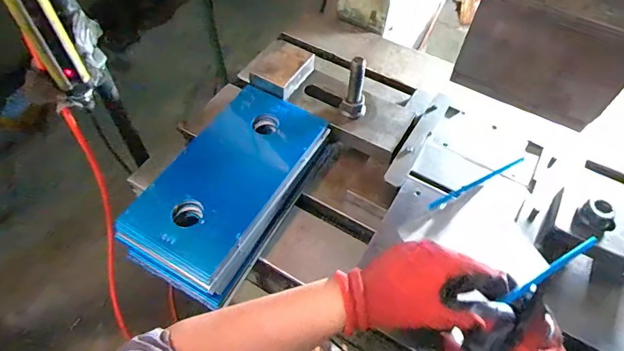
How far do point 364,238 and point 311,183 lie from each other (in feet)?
0.472

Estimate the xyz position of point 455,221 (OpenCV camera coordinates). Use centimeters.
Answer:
(17.5, 5.6, 50.5)

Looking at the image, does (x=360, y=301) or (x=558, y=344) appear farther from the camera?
(x=558, y=344)

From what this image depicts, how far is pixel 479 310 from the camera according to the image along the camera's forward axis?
0.355 m

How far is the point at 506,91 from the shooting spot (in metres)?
0.456

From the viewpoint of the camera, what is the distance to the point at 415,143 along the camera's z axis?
59.2cm

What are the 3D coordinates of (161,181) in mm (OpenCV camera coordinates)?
(-201, 8, 553)

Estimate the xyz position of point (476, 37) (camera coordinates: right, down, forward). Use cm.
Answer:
(17.4, -14.6, 43.7)

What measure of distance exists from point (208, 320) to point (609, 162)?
0.637 metres

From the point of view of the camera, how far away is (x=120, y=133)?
67.6 cm

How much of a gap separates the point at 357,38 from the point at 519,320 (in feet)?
1.958

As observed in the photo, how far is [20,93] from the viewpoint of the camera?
503 millimetres

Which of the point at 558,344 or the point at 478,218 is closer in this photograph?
the point at 558,344

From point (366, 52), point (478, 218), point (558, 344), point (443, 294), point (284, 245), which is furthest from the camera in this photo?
point (366, 52)

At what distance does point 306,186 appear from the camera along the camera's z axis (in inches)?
24.04

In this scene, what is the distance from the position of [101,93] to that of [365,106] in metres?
0.383

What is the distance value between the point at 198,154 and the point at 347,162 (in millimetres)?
214

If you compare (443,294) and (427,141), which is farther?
(427,141)

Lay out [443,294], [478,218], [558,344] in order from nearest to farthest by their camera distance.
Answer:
[443,294] → [558,344] → [478,218]

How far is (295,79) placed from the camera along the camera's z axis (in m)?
0.644

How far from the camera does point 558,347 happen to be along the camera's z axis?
0.409m

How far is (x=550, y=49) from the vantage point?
0.396m

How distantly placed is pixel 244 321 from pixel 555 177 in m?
0.464
